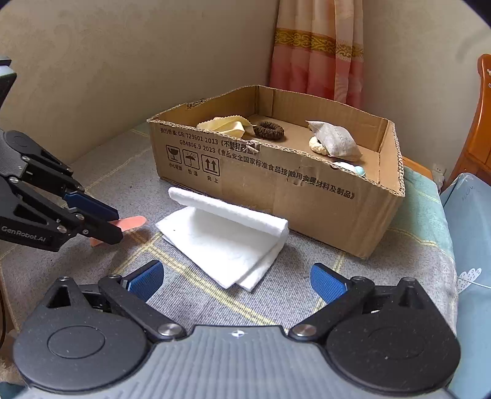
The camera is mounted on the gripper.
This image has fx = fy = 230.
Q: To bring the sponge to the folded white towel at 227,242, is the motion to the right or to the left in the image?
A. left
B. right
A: B. right
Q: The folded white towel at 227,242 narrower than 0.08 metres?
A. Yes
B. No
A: A. Yes
